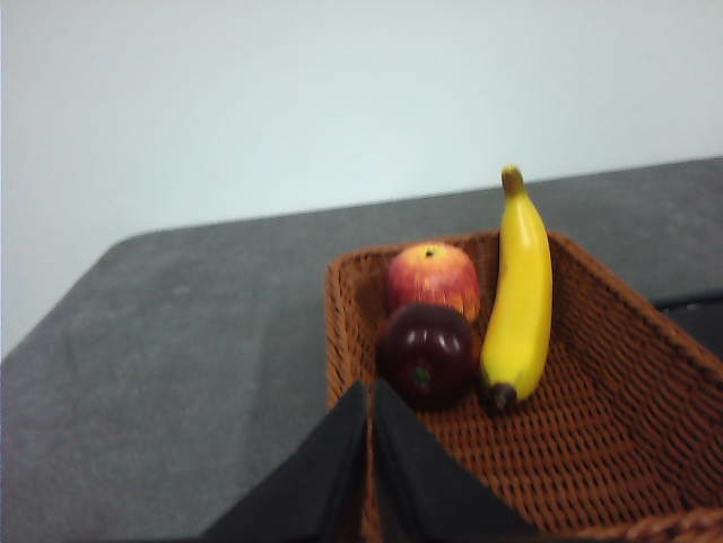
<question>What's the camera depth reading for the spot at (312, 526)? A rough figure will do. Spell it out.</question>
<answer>seven centimetres</answer>
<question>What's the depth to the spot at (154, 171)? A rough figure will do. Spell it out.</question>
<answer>sixty-eight centimetres</answer>
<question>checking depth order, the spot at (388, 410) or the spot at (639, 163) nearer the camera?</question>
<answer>the spot at (388, 410)</answer>
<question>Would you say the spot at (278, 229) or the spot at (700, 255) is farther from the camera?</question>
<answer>the spot at (278, 229)</answer>
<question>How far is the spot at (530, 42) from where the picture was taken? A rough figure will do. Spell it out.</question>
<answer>sixty-seven centimetres</answer>
